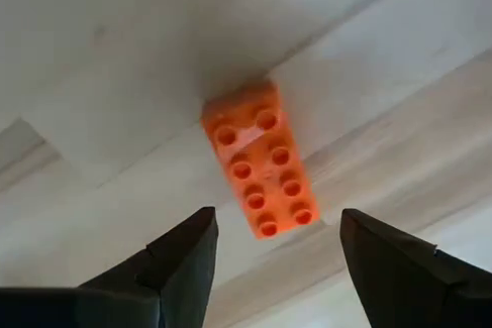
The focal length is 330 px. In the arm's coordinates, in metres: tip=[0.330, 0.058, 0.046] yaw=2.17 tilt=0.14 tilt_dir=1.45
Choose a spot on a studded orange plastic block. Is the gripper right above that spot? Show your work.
Studded orange plastic block: at (243, 120)
Where the gripper would land: (270, 178)
Gap right in the image: about -0.011 m
Gap up in the image: about 0.027 m
Image right, in the arm's axes = (cos(yaw), sin(yaw)) = (cos(2.17), sin(2.17)) = (-0.564, 0.826)
Image up, in the arm's axes = (-sin(yaw), cos(yaw)) = (-0.826, -0.564)
Move = gap right * image right + gap up * image up = -0.011 * (-0.564, 0.826) + 0.027 * (-0.826, -0.564) = (-0.016, -0.024) m
New position = tip + move = (0.330, 0.058) + (-0.016, -0.024) = (0.314, 0.034) m
Distance to move = sqrt((-0.016)^2 + (-0.024)^2) = 0.029 m
Lined up (within 0.02 m)? 0.029 >= 0.02, so no
